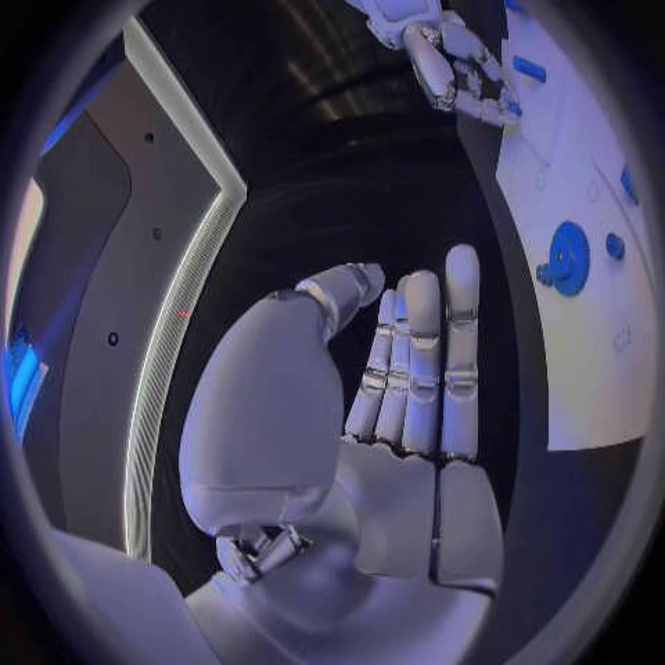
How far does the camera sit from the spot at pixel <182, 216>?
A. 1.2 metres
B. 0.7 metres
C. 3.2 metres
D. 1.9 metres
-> A.
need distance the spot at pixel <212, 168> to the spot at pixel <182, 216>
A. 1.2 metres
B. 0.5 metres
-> B.
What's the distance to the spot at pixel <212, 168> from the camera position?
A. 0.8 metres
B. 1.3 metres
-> B.
